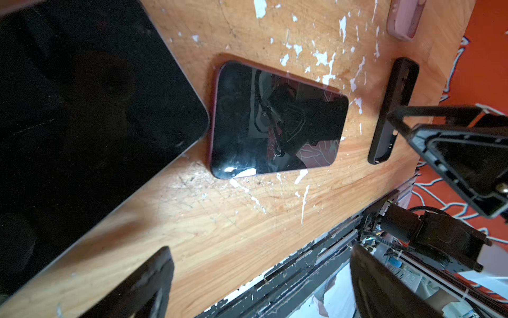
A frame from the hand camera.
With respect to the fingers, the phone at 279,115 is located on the right.
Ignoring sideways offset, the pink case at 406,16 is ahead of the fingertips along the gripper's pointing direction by 215 millimetres.
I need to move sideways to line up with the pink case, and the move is 195 millimetres right.
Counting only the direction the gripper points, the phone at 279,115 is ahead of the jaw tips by 74 millimetres.
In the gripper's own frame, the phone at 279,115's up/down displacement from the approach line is 50 millimetres up.
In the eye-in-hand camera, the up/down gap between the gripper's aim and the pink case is 132 millimetres up.
